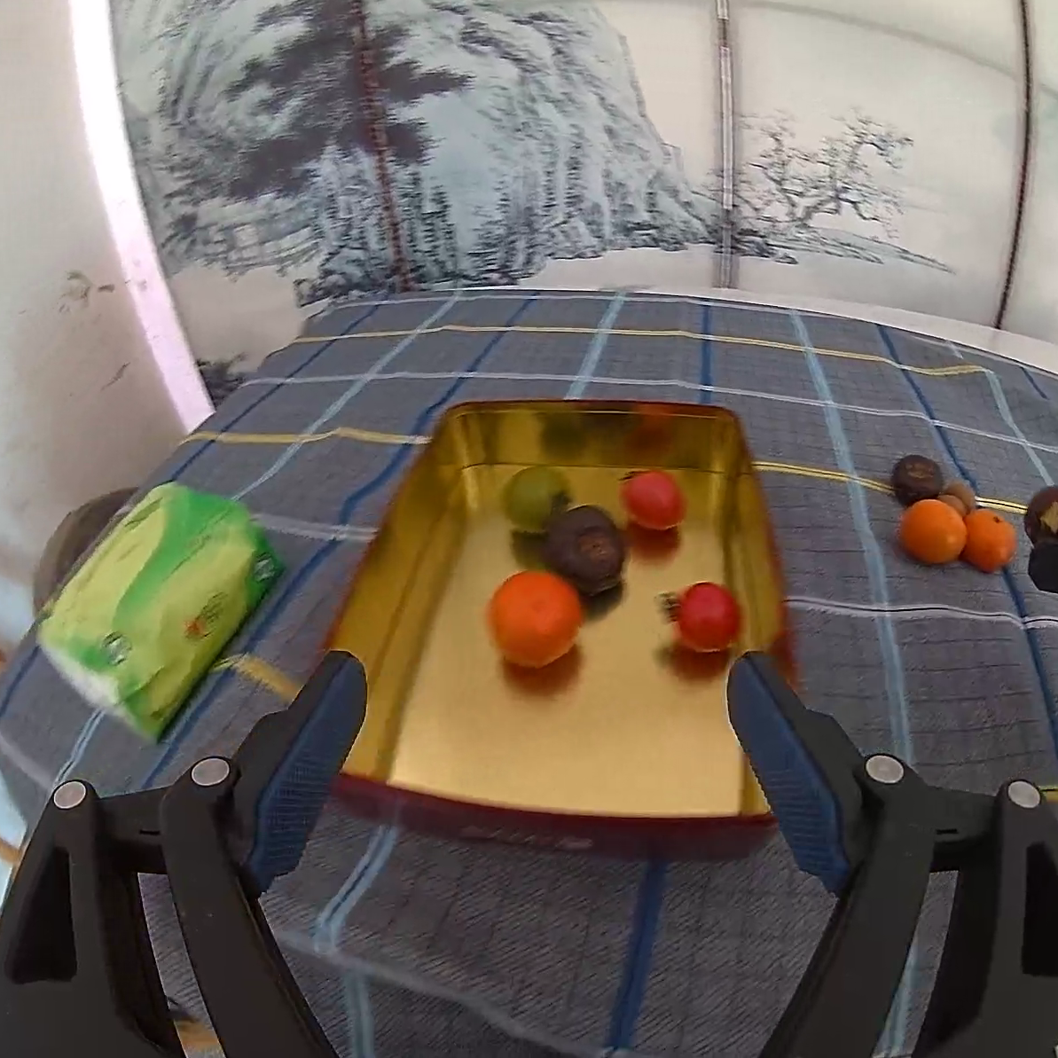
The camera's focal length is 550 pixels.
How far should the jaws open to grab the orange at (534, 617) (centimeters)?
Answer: 4.1 cm
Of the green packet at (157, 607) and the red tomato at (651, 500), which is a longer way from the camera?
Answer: The red tomato
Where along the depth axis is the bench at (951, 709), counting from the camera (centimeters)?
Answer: 19.1 cm
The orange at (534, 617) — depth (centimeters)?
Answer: 22.3 cm
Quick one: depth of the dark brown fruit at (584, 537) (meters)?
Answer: 0.261 m
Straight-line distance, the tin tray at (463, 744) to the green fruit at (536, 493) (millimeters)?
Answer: 133 mm
